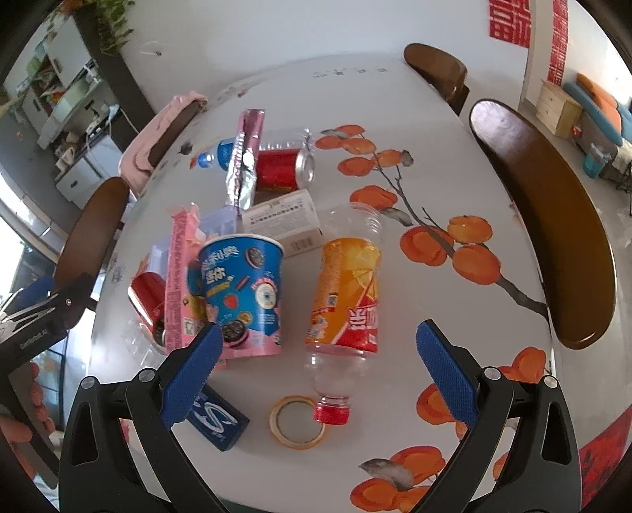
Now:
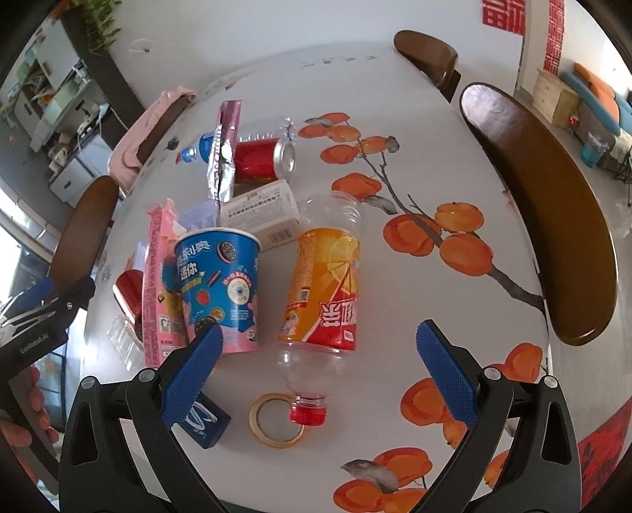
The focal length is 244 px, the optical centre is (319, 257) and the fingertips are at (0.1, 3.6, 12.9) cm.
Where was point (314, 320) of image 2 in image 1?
[342, 324]
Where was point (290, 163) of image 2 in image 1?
[310, 174]
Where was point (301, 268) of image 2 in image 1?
[327, 275]
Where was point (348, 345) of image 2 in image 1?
[372, 347]
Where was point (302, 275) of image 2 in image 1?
[329, 281]
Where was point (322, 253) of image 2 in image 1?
[348, 261]
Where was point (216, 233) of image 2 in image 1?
[244, 238]
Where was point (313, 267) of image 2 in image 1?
[340, 274]
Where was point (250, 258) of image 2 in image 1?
[276, 264]
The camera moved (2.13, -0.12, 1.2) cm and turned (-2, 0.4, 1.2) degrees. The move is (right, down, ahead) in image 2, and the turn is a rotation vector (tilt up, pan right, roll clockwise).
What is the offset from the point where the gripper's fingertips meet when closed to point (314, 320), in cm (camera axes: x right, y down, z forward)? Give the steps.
In image 1: (342, 324)
Lens distortion: small
Without the rotation = (342, 324) rotated by (2, -0.4, -1.2) degrees = (341, 314)
Shift in x = 341 − 314 = 27 px
Pixels from centre = 341 − 319 = 22 px
Depth = (focal length × move right − pixels from centre × move ahead) / shift = (244 × 2.13 − 22 × 1.2) / 27 = (519.72 − 26.4) / 27 = 493.32 / 27 = 18.3 cm
Right of the camera ≈ -0.4 cm
Down from the camera ≈ 4.9 cm
Offset = (right, down, depth) − fingertips = (-0.4, 4.9, 18.3) − (0.1, 3.6, 12.9) = (-0.5, 1.3, 5.4) cm
Would the fingertips close on that exact spot? no
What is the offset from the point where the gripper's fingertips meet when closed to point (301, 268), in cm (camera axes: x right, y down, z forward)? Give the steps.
In image 1: (327, 275)
Lens distortion: small
Without the rotation = (327, 275) rotated by (2, -0.4, -1.2) degrees = (326, 266)
Shift in x = 326 − 301 = 25 px
Pixels from centre = 326 − 319 = 7 px
Depth = (focal length × move right − pixels from centre × move ahead) / shift = (244 × 2.13 − 7 × 1.2) / 25 = (519.72 − 8.4) / 25 = 511.32 / 25 = 20.5 cm
Right of the camera = (x − centre x) × depth / focal length = (301 − 319) × 20.5 / 244 = -1.5 cm
Down from the camera = (y − centre y) × depth / focal length = (268 − 257) × 20.5 / 244 = 0.9 cm
Offset = (right, down, depth) − fingertips = (-1.5, 0.9, 20.5) − (0.1, 3.6, 12.9) = (-1.6, -2.7, 7.6) cm
Would the fingertips close on that exact spot? no
